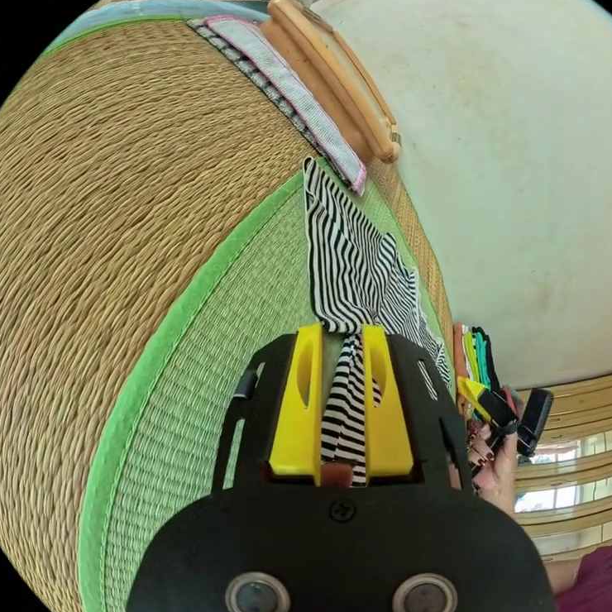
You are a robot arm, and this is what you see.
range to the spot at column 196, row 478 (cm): 10
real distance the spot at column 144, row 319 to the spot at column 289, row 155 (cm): 23
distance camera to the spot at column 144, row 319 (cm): 11
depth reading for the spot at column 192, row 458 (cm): 10
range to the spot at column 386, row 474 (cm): 5
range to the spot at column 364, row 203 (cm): 38
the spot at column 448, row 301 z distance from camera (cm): 98
